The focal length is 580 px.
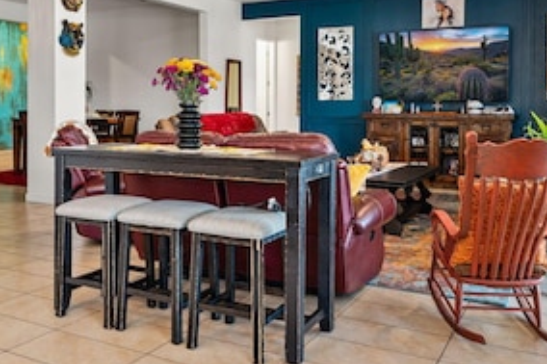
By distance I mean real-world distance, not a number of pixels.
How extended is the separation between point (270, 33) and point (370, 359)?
963 cm

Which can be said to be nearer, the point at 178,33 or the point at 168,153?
the point at 168,153

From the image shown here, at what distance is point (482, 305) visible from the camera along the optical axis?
322 centimetres

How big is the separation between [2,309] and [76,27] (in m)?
4.22

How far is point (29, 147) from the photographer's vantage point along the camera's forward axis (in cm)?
673

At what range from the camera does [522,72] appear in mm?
8204

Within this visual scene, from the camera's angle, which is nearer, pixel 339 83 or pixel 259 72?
pixel 339 83

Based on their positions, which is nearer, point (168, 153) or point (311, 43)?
point (168, 153)

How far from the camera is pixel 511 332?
10.3 feet

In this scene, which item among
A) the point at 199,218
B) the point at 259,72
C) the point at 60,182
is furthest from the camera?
the point at 259,72

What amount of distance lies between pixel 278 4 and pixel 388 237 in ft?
19.4

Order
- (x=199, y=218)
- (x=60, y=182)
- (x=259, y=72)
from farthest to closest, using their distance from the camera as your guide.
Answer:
(x=259, y=72) > (x=60, y=182) > (x=199, y=218)

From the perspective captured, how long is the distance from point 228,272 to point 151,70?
858 cm

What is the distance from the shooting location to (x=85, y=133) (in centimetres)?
500

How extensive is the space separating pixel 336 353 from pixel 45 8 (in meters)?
5.38

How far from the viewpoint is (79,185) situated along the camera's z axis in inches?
188

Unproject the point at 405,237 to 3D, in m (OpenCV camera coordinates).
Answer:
(1.14, 0.46, 5.20)

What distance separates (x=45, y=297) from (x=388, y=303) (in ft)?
6.66

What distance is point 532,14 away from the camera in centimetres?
803

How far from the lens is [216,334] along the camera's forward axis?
3090 mm

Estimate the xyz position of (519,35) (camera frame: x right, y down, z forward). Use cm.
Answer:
(348, -210, 815)

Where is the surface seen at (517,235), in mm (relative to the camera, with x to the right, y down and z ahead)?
(1194, 249, 2953)

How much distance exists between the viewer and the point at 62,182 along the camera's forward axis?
3.36 meters
